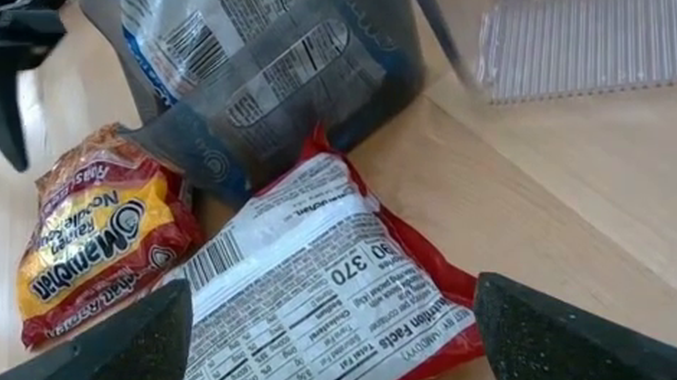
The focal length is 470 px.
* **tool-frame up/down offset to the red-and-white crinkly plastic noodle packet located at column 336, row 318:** 0.027 m down
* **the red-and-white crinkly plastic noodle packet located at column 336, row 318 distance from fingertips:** 0.046 m
